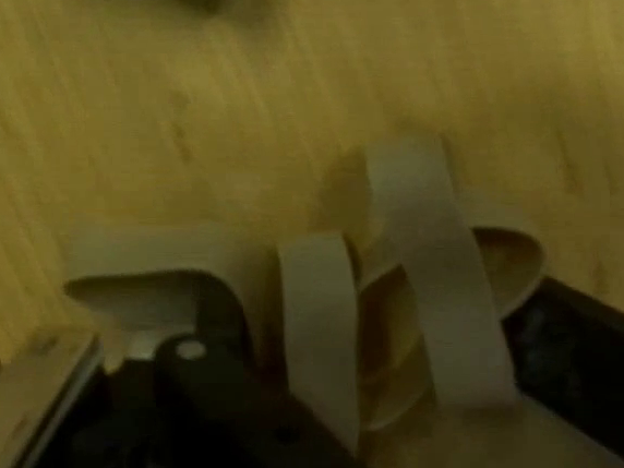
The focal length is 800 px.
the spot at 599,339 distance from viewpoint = 13.6 centimeters
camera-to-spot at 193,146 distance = 15.9 centimeters
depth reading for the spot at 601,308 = 14.0 centimeters
